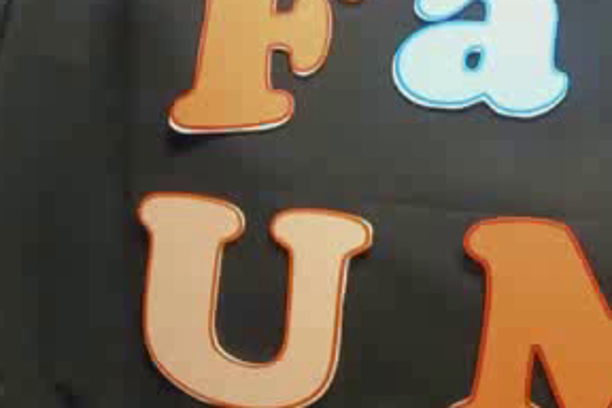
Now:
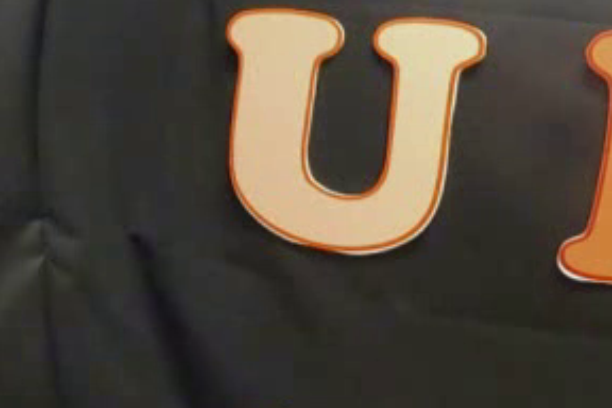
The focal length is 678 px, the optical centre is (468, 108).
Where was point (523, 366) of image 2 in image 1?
out of view
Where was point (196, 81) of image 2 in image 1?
[112, 252]
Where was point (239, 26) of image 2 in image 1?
[149, 207]
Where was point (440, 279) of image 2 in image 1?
out of view
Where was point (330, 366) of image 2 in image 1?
out of view
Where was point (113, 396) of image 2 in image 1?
out of view
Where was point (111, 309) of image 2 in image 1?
out of view
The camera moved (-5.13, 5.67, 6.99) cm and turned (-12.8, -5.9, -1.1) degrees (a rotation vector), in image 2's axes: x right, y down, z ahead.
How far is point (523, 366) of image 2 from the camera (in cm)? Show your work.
Match in image 1: out of view, so can't triangulate
Estimated depth ≈ 69.2 cm
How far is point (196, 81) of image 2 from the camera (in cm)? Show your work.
Match in image 1: (112, 252)
Lens distortion: too large to triangulate
Estimated depth ≈ 78.5 cm
